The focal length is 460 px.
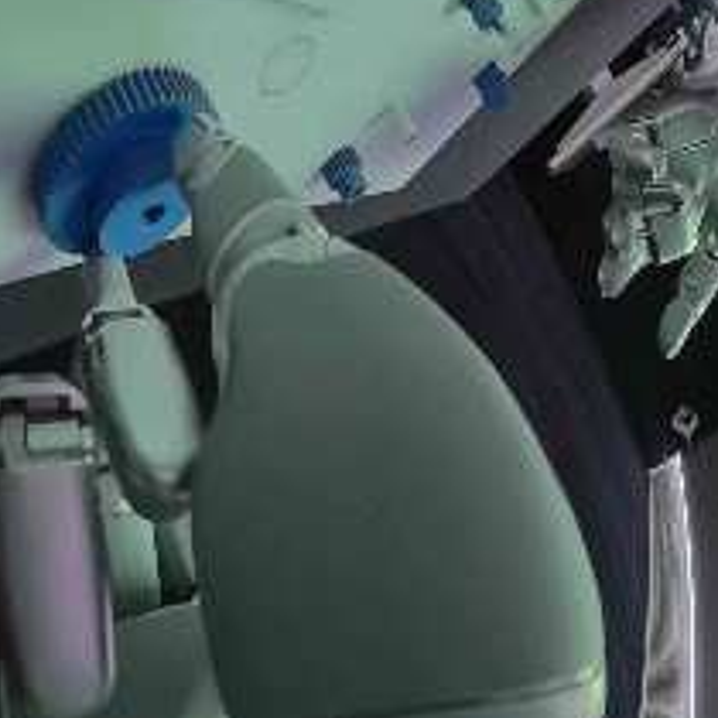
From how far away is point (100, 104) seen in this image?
0.310 ft

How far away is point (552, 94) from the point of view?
1.679 ft

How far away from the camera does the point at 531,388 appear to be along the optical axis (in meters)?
1.630

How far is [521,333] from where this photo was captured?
175.5 centimetres

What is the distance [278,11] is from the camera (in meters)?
0.120

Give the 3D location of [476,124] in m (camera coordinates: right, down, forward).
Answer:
(0.113, -0.166, 0.400)

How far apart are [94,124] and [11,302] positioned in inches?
3.97

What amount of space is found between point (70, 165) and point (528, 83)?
16.16 inches

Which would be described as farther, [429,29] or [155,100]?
[429,29]

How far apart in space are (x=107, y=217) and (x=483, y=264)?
1696 mm

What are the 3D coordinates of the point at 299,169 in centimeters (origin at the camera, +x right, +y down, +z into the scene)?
(-2.8, -7.7, 22.5)

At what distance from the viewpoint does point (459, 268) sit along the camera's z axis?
4.983 feet

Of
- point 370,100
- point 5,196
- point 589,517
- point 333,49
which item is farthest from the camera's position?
point 589,517

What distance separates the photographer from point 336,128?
21.4cm

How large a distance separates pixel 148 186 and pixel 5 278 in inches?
2.84

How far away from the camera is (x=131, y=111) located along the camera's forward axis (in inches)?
3.84

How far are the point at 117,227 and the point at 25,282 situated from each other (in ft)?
0.238

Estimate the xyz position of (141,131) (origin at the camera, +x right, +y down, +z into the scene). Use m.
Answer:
(-0.055, -0.049, 0.105)

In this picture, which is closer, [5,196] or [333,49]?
[5,196]

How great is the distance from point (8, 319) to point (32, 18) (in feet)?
0.437

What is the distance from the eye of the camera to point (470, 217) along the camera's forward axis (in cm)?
179.3

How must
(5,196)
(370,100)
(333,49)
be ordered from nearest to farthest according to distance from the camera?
(5,196) < (333,49) < (370,100)
